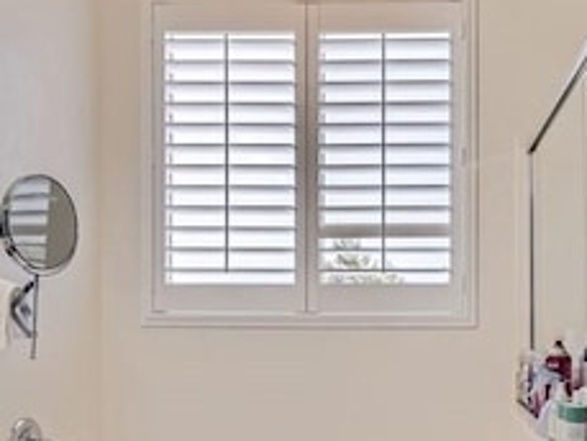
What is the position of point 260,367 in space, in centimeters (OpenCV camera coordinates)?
(-10, 51, 248)

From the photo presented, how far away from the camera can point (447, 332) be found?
2373mm

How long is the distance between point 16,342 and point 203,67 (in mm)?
1106

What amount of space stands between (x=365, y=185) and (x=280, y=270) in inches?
16.2

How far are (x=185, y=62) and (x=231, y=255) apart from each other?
0.68 metres

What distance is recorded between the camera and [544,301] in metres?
2.16

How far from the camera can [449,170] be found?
2.44 metres

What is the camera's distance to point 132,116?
269 cm

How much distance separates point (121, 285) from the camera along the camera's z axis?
2.61 m

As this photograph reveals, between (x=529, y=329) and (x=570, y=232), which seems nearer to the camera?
(x=570, y=232)

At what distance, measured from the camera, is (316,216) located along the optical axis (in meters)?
2.51

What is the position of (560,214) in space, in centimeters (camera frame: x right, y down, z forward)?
(80, -2, 206)

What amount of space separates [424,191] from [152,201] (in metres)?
0.94

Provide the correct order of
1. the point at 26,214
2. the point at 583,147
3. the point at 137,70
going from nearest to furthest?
the point at 583,147 < the point at 26,214 < the point at 137,70

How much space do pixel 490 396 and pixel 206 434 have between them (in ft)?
3.23

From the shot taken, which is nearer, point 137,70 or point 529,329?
point 529,329

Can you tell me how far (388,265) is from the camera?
2443mm

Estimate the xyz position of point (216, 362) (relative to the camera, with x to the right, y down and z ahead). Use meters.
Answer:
(-0.25, 0.50, 2.51)

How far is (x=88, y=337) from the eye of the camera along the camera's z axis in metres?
2.52

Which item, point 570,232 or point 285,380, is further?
point 285,380

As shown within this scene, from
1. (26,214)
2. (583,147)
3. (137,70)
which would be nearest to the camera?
(583,147)

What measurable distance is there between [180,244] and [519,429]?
1.31 m

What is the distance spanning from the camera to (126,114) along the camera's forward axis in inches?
106
